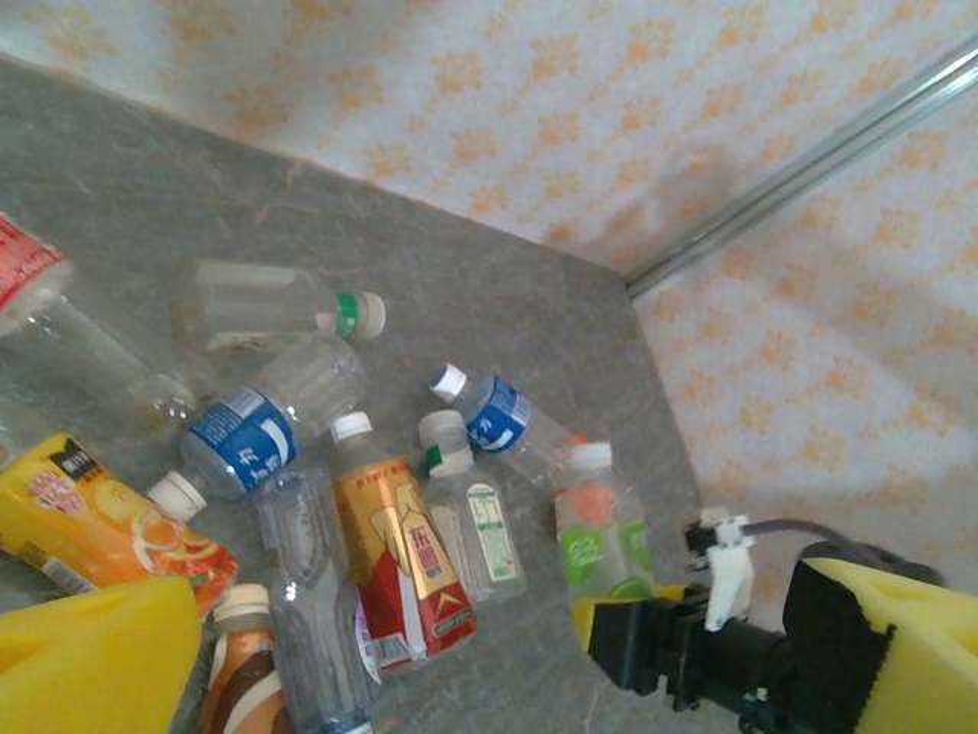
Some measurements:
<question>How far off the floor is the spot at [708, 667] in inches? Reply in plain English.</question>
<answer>Measured up from the floor, the spot at [708, 667] is at 7.1 inches.</answer>
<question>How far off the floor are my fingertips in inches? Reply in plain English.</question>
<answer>The tool tip's height over the floor is 13.5 inches.</answer>
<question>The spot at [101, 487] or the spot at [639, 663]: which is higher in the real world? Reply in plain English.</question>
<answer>The one that's higher is the spot at [639, 663].</answer>
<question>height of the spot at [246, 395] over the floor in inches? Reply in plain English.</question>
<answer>Relative to the floor, the height of the spot at [246, 395] is 2.4 inches.</answer>
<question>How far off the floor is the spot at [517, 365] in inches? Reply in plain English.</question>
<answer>Relative to the floor, the height of the spot at [517, 365] is 0.0 inches.</answer>
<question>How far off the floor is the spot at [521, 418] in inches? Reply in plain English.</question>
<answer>Relative to the floor, the height of the spot at [521, 418] is 2.5 inches.</answer>
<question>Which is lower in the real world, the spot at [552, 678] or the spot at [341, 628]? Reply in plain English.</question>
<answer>Of the spot at [552, 678] and the spot at [341, 628], the spot at [552, 678] is lower.</answer>
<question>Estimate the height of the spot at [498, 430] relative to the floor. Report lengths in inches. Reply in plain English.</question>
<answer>The spot at [498, 430] is 2.1 inches above the floor.</answer>
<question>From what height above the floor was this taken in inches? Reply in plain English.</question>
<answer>The camera is 16.4 inches above the floor.</answer>
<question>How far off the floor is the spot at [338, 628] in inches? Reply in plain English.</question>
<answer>The spot at [338, 628] is 2.0 inches above the floor.</answer>
